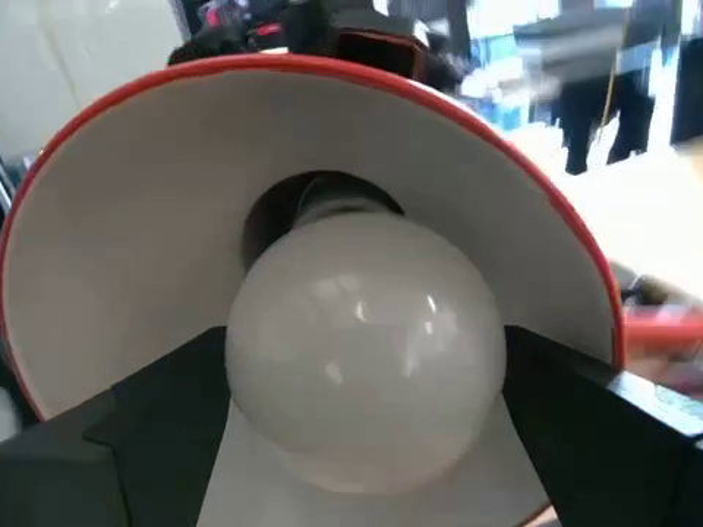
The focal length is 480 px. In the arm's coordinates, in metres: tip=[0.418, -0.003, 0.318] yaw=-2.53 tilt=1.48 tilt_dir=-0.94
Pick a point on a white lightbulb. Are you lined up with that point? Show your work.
White lightbulb: at (359, 352)
Where the gripper would land if lowered vertically: (369, 345)
Error right in the picture ≈ -0.001 m
Error up in the picture ≈ -0.025 m
Picture right, in the arm's axes = (cos(yaw), sin(yaw)) = (cos(-2.53), sin(-2.53)) = (-0.819, -0.574)
Picture up, in the arm's axes = (-sin(yaw), cos(yaw)) = (0.574, -0.819)
Move = error right × picture right + error up × picture up = -0.001 × (-0.819, -0.574) + (-0.025) × (0.574, -0.819) = (-0.014, 0.021) m
New position = tip + move = (0.418, -0.003) + (-0.014, 0.021) = (0.404, 0.018) m
Length of the move = √((-0.014)² + 0.021²) = 0.025 m
Lined up (within 0.02 m)? 0.025 ≥ 0.02, so no
